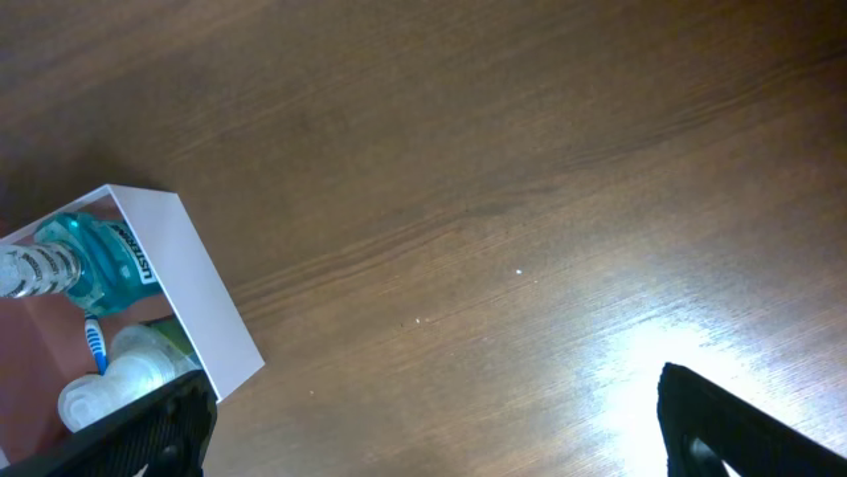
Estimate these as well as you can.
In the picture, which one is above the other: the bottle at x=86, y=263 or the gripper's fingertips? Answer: the bottle at x=86, y=263
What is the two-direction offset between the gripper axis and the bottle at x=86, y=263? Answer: 22.4 centimeters left, 6.3 centimeters down
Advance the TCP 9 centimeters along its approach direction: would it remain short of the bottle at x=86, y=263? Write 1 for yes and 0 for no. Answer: 1
